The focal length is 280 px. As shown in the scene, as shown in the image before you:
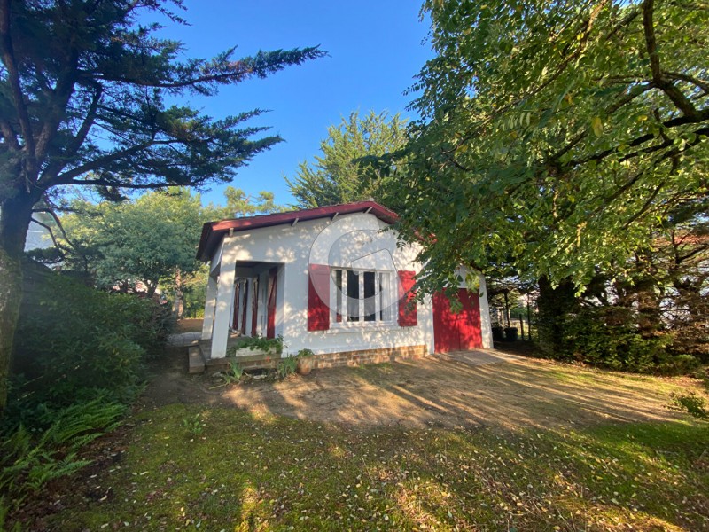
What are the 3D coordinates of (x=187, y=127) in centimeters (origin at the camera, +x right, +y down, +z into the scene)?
(-292, -242, 491)

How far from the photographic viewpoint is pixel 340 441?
3.56 m

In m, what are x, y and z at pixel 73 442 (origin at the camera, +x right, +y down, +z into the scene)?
(-3.21, 2.01, 3.20)

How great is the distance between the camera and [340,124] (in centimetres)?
1997

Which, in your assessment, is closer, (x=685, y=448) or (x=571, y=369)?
(x=685, y=448)

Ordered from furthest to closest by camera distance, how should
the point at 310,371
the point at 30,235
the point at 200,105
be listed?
the point at 30,235 > the point at 310,371 > the point at 200,105

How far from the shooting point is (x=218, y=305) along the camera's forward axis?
6.43 metres

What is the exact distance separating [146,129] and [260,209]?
29.2m

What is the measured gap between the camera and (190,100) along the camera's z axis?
16.0 ft

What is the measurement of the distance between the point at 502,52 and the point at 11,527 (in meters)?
5.75

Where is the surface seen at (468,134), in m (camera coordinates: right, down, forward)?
(1.24, -1.44, 3.07)

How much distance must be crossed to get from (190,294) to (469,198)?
25048 millimetres

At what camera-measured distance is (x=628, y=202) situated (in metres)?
4.08

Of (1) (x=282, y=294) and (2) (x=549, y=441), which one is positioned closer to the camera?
(2) (x=549, y=441)

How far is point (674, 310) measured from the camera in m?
7.11

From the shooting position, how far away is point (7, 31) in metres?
3.04

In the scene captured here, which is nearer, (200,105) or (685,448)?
(685,448)

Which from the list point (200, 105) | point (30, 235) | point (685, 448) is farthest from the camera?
point (30, 235)

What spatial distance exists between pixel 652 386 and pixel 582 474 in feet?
17.9

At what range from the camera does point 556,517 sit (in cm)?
229

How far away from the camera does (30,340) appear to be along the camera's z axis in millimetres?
3654

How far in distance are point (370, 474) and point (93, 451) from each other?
315 cm

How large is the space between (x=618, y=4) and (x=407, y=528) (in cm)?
444
